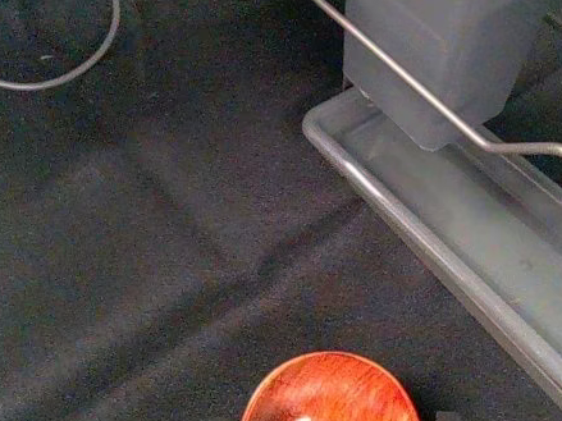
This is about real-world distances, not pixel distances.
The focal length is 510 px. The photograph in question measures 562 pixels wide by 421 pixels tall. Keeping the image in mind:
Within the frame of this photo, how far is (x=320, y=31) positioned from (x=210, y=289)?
0.561ft

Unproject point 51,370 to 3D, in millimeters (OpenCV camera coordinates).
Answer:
(-102, 71, 222)

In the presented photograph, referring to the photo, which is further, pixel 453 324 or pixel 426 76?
pixel 453 324

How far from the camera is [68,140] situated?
289 mm

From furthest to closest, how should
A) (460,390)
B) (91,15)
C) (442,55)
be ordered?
1. (91,15)
2. (460,390)
3. (442,55)

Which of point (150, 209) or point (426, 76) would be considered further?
point (150, 209)

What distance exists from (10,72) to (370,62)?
0.762 feet

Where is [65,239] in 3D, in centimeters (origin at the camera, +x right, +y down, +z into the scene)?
(-10.8, 1.5, 25.7)

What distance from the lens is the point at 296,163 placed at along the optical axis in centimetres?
26.2

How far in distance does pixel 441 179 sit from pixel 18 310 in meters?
0.210

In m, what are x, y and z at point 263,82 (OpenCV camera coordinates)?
(-0.010, -0.072, 0.292)

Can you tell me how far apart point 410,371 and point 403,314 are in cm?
2.5

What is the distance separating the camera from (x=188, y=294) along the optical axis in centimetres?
23.4

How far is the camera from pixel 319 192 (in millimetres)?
252

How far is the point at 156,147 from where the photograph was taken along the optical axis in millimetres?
278

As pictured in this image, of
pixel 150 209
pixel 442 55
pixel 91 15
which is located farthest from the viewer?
pixel 91 15

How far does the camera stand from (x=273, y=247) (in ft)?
0.789

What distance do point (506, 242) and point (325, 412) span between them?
0.116m

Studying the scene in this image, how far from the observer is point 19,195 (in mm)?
275

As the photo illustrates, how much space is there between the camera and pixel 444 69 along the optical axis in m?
0.174

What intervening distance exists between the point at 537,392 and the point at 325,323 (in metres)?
0.090

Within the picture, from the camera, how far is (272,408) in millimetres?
157
